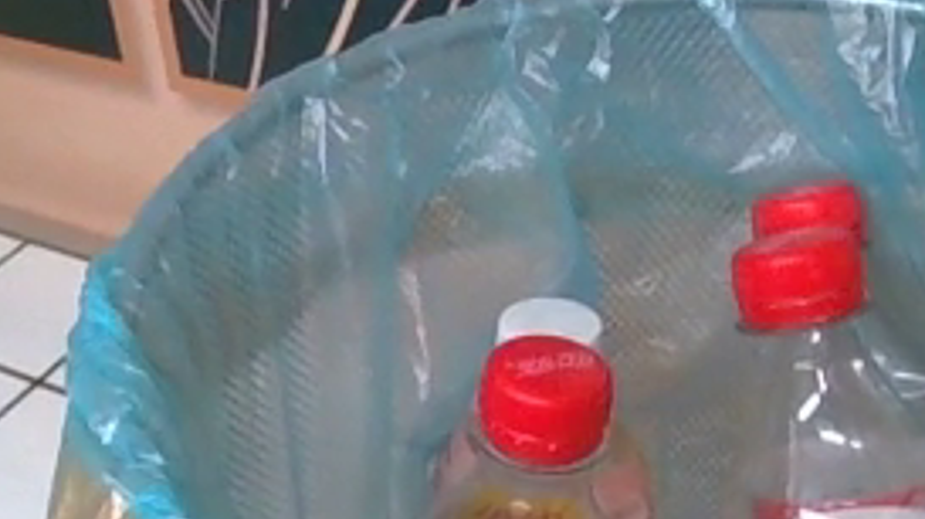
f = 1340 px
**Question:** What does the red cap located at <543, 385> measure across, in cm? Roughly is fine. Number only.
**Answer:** 3

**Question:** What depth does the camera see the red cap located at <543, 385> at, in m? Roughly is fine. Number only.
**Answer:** 0.30

